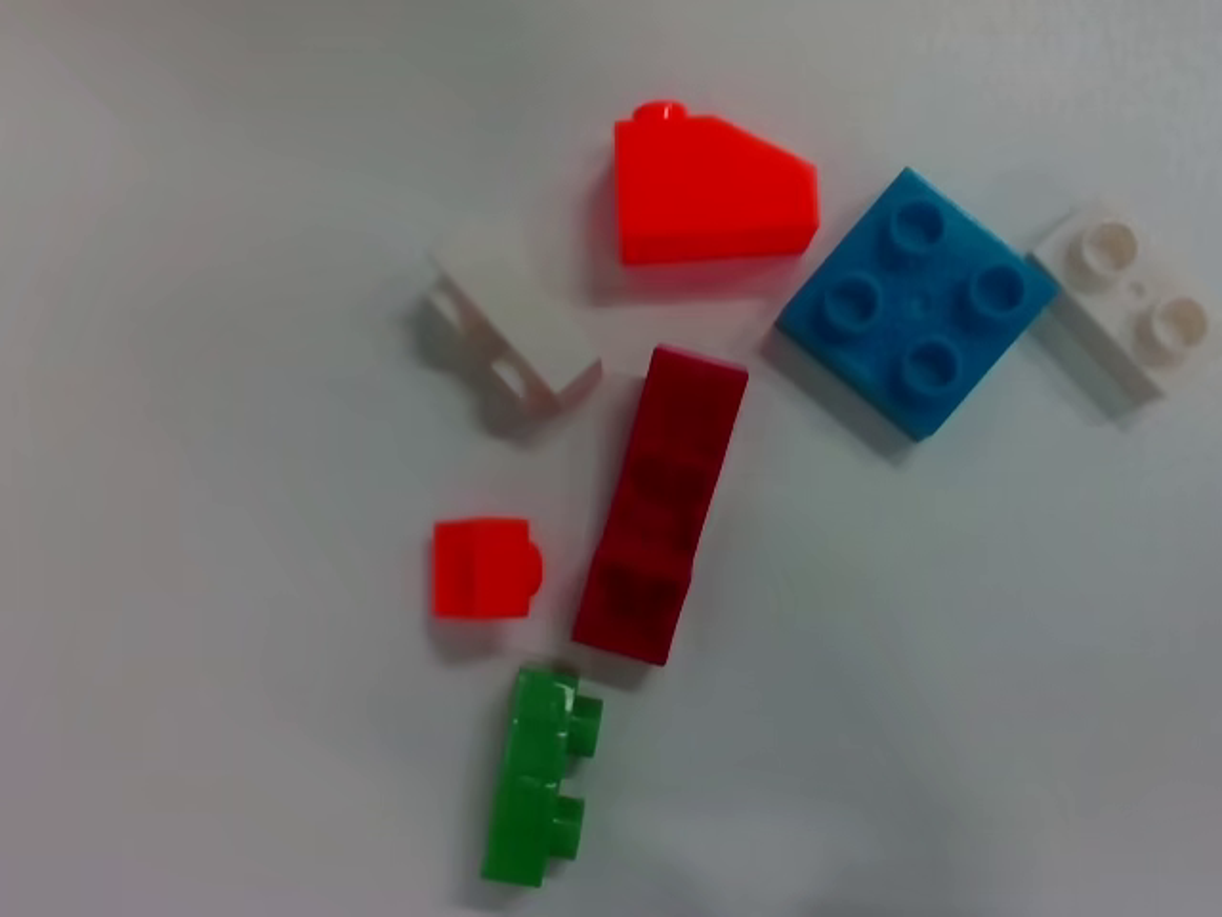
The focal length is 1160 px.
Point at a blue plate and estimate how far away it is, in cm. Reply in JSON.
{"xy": [913, 300], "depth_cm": 18.6}
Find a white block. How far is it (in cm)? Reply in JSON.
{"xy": [506, 344], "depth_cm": 18.2}
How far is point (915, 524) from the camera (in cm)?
19.1
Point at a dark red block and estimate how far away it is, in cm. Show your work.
Location: (663, 507)
Edge pixels: (616, 654), (703, 359)
Apparent size = sqrt((703 - 616)^2 + (654 - 359)^2) = 308 px
True size: about 4.8 cm
Depth = focal length * true size / apparent size = 1160 * 4.8 / 308 = 18.1 cm
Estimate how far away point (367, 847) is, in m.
0.189
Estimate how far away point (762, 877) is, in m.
0.186
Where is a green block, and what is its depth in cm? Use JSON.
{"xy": [537, 772], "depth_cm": 17.6}
